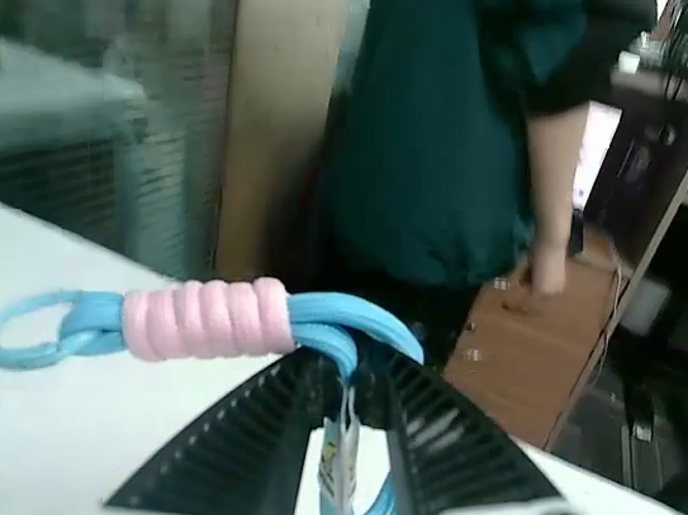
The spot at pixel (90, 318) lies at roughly 13.9 cm from the camera.
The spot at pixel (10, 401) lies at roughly 38.1 cm from the camera.
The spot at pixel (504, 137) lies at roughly 74.5 cm from the camera.
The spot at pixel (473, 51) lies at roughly 69.8 cm from the camera.
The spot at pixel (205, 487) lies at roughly 8.9 cm from the camera.
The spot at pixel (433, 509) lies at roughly 8.4 cm from the camera.
